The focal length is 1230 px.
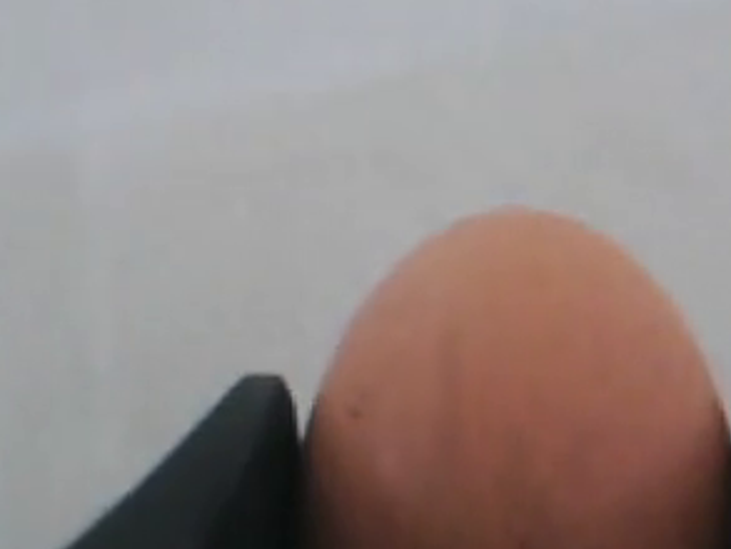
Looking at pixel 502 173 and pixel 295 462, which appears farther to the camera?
pixel 502 173

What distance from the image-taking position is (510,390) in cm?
9.7

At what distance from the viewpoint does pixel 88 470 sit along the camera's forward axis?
9.94 inches

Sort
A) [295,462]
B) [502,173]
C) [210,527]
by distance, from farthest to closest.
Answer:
[502,173] → [295,462] → [210,527]

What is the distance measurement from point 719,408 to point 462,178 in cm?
15.3

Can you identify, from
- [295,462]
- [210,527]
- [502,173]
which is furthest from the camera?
[502,173]

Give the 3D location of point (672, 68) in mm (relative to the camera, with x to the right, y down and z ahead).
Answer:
(66, -44, 256)

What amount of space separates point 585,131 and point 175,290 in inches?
3.58

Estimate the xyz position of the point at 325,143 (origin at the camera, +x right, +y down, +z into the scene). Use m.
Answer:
(-0.009, -0.028, 0.267)

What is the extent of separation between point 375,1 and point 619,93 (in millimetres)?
62

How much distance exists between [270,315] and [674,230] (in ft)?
0.27

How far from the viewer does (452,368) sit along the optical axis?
99 mm

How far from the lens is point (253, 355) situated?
0.25 meters

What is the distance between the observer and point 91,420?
0.841ft

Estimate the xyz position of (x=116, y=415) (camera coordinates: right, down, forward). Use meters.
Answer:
(-0.048, 0.027, 0.255)

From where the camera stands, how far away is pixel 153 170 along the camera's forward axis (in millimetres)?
274

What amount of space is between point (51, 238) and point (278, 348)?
5.8 cm

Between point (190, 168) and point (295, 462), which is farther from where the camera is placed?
point (190, 168)

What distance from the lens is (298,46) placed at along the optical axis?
0.28 meters

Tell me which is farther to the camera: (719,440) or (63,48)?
(63,48)

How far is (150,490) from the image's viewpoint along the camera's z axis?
3.87 inches

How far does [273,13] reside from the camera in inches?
11.16

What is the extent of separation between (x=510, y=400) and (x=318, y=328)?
0.16 metres
